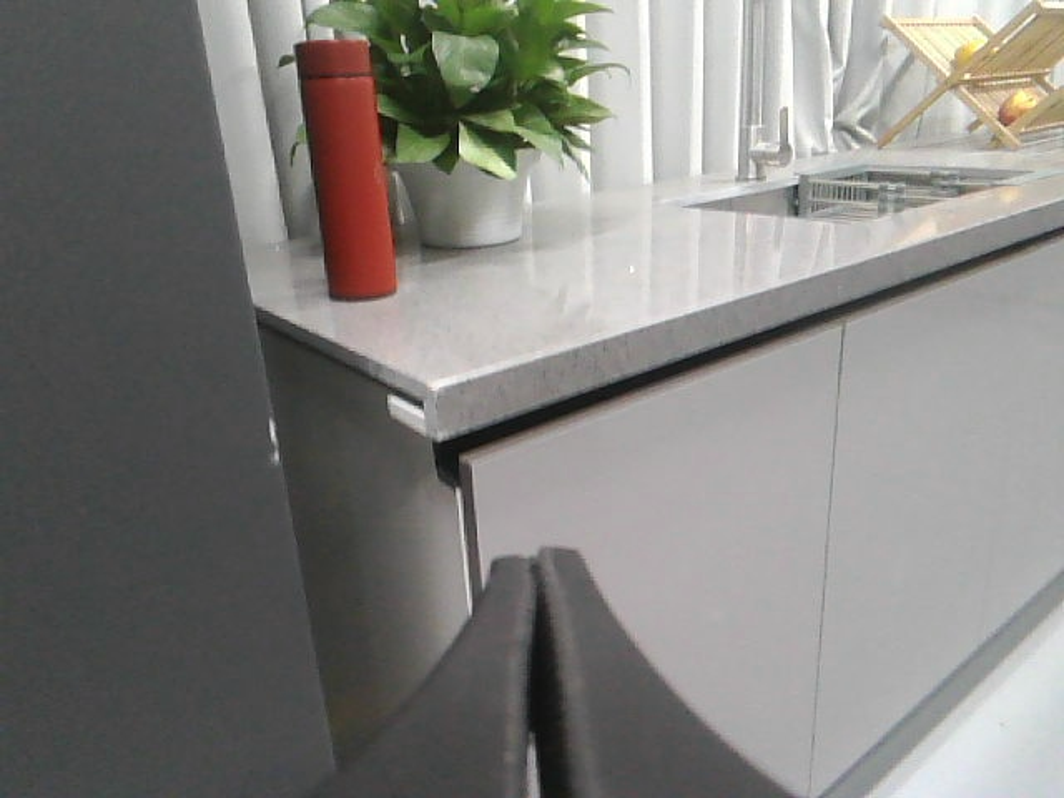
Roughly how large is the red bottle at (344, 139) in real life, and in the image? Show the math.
True span ≈ 23.8 cm
Edges: (331, 40), (366, 299)
Span in the image = √((366 - 331)² + (299 - 40)²) = 261 px
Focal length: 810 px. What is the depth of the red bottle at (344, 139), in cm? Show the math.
Distance from the camera = focal length × true span / span in the image = 810 × 23.8 / 261 = 73.9 cm
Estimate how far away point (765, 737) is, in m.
1.006
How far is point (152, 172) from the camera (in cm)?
42.5
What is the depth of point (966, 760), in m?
1.367
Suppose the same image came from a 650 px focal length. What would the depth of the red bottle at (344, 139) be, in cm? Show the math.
Distance from the camera = focal length × true span / span in the image = 650 × 23.8 / 261 = 59.3 cm
